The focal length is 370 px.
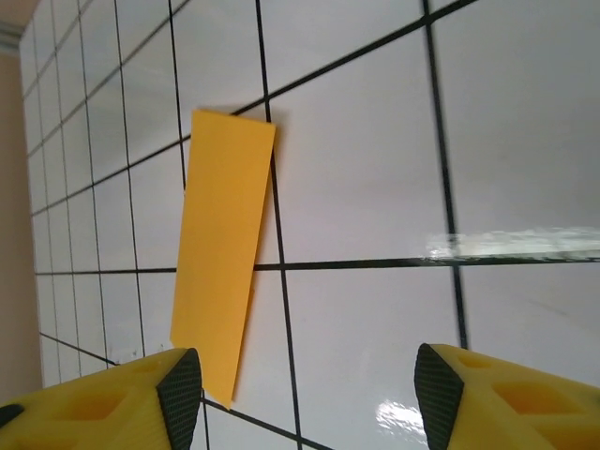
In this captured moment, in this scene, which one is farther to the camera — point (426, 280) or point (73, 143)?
point (73, 143)

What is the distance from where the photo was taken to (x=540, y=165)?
0.417ft

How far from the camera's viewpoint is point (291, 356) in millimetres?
214

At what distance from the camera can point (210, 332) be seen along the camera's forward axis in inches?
10.56

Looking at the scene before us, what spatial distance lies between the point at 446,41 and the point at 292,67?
0.282 feet

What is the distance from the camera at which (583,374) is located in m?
0.121

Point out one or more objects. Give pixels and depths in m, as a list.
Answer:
- paper (222,258): 0.255 m

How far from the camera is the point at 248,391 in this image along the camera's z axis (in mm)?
243

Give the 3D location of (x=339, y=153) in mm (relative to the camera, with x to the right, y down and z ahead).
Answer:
(20, -38, 185)

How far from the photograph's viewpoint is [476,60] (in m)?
0.139

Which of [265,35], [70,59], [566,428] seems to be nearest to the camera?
[566,428]

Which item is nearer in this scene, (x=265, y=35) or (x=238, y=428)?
(x=265, y=35)

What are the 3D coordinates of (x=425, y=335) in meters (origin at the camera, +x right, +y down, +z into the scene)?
(0.054, 0.046, 0.158)

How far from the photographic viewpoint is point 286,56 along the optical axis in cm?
20.7

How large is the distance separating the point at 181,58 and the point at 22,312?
1.947 ft

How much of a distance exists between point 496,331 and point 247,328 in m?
0.151

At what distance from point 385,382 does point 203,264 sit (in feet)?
0.508

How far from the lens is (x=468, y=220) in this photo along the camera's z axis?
144 millimetres
